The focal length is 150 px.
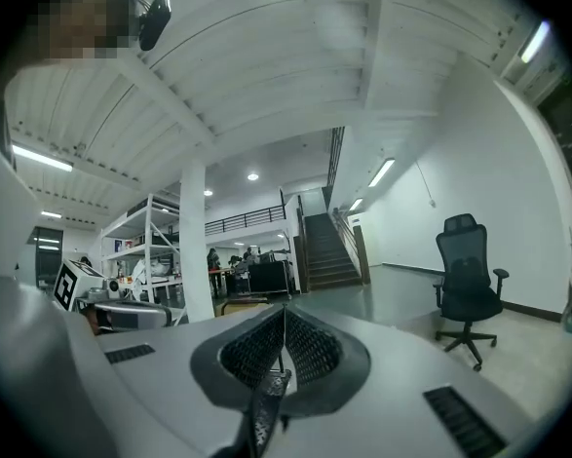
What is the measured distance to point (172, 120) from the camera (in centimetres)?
130.7

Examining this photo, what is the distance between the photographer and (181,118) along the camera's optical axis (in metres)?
1.186

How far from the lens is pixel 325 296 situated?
2574 mm

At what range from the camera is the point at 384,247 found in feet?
13.856

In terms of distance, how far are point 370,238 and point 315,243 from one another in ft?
6.662

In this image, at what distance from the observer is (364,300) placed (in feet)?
6.445

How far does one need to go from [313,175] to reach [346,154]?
513.5cm

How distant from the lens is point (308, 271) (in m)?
3.741

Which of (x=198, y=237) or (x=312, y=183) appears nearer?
(x=198, y=237)

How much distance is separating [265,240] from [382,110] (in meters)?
7.664

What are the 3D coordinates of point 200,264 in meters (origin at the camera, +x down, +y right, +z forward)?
(0.436, -1.062, 1.645)

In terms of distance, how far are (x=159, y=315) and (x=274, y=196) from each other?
8.311 m

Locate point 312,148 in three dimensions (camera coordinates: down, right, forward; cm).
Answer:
(-369.8, 120.1, 624.4)

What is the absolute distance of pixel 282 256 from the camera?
3.640m

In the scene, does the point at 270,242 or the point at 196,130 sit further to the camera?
the point at 270,242

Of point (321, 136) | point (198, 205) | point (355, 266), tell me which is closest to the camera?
point (198, 205)

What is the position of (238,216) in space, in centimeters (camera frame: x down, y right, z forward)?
(-69.6, -269.9, 808.6)

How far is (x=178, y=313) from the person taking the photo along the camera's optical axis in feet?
4.754

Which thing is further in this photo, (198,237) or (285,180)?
(285,180)

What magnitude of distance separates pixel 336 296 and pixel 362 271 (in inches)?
35.01

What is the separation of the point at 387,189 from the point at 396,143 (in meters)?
1.493

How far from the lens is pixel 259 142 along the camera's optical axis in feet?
5.790

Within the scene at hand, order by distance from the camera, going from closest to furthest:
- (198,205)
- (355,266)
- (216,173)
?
1. (198,205)
2. (355,266)
3. (216,173)
